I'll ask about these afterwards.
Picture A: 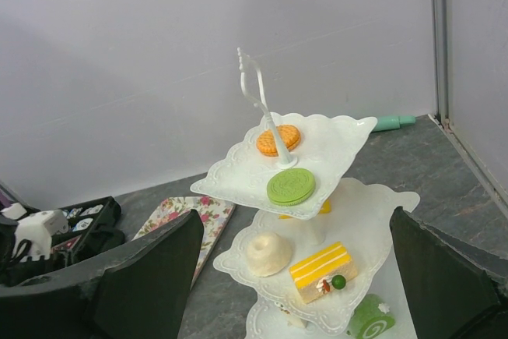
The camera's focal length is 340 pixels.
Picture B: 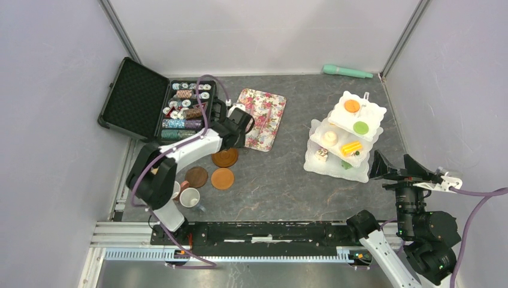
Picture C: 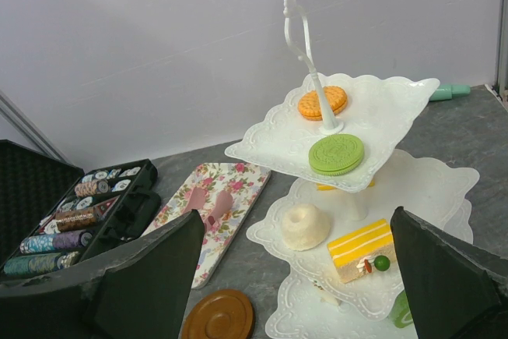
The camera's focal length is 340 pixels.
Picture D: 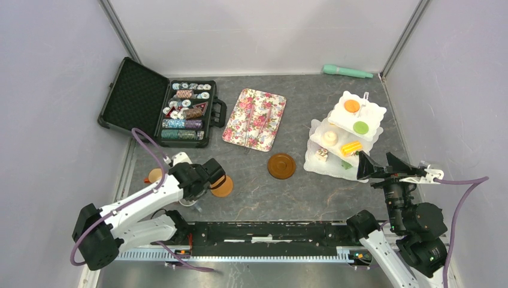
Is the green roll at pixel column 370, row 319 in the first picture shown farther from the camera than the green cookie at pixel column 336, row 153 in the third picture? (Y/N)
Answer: Y
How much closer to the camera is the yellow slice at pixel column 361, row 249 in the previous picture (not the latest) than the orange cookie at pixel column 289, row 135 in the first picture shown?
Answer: 2.0 inches
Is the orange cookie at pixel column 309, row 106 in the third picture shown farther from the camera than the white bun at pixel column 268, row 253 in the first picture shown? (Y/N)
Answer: N
